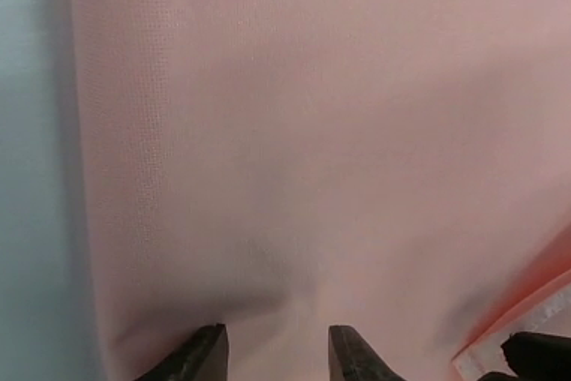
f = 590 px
TCP to the cloth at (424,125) along tool axis	1.7 in.
the cloth lateral offset from the jaws	Right: 1.5 in.
